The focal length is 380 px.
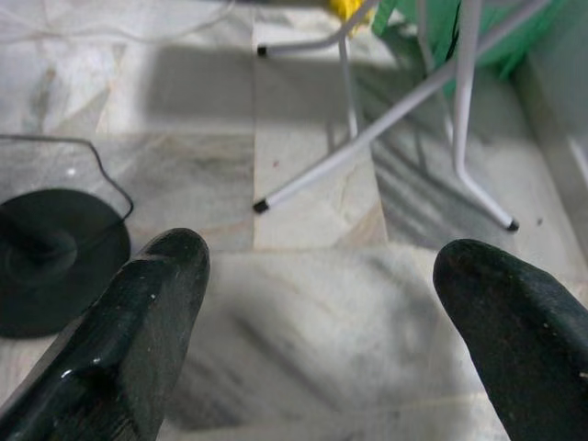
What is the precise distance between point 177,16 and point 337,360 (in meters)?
0.97

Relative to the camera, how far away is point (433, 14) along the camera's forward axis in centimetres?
92.2

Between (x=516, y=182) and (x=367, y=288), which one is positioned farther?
(x=516, y=182)

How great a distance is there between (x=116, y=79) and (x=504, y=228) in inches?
39.16

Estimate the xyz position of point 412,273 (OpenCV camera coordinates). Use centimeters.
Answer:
(23.8, 11.7, 79.7)

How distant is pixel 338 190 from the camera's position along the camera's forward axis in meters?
0.86

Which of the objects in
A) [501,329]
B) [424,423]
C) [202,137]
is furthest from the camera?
[202,137]

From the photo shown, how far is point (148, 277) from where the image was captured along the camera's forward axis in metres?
0.07

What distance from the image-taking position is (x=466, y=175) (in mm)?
782

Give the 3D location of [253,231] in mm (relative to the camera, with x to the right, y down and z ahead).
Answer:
(-99, 28, 791)

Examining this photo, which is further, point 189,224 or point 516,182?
point 516,182

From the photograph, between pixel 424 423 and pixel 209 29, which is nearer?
pixel 424 423

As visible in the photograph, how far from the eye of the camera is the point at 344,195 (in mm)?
855

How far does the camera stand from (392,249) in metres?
0.81

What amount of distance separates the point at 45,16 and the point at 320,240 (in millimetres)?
912

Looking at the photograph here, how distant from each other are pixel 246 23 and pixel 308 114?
353 millimetres

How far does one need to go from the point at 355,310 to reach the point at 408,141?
1.498 feet

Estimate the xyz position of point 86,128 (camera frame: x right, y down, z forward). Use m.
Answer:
(-0.484, -0.205, 0.844)

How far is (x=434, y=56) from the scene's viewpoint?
94.6 centimetres

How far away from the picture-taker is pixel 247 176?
2.767 ft

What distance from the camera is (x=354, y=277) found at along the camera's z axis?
0.78 m

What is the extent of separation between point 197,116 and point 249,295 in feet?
1.48

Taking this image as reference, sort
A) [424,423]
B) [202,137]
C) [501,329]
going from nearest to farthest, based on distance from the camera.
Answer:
[501,329]
[424,423]
[202,137]
